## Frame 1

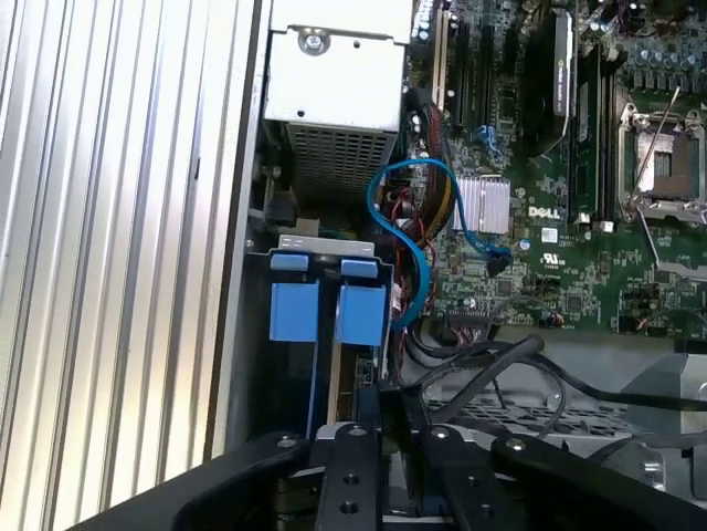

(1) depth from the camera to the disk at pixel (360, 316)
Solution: 198 mm.
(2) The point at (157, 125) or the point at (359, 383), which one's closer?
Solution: The point at (359, 383).
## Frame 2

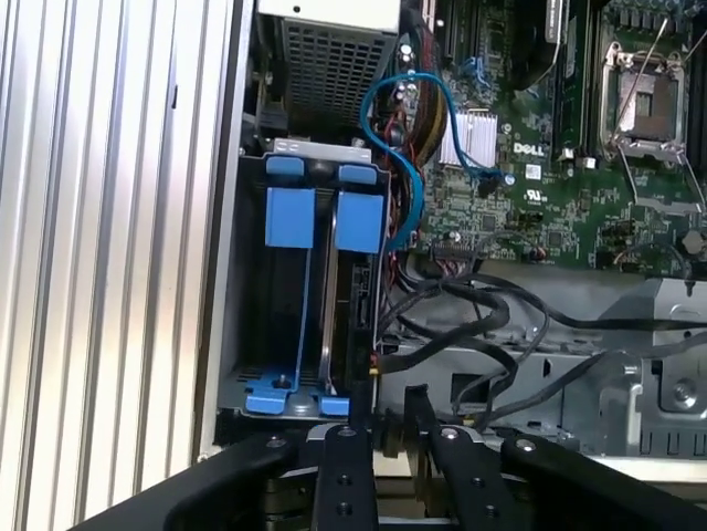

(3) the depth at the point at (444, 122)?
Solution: 275 mm.
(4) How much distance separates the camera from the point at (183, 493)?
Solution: 84 mm.
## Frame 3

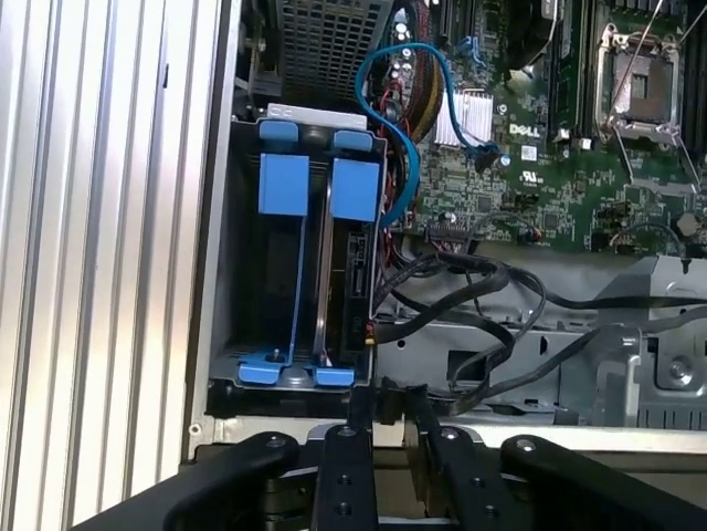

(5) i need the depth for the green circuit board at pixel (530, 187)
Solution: 350 mm.
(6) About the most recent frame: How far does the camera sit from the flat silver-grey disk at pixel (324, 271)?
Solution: 197 mm.
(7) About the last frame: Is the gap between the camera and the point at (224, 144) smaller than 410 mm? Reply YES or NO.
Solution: YES.
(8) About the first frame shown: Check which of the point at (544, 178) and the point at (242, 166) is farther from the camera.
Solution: The point at (544, 178).
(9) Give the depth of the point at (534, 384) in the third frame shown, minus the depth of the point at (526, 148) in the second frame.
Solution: -90 mm.
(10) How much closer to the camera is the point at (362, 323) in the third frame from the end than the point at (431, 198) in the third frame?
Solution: 140 mm.
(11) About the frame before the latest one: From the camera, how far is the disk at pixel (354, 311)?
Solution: 199 mm.
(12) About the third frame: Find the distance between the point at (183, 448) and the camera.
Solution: 168 mm.
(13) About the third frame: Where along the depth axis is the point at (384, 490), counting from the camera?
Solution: 176 mm.
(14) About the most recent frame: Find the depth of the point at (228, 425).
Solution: 170 mm.
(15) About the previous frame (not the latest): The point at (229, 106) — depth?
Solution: 181 mm.
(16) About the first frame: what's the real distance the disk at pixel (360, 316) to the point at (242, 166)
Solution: 84 mm.
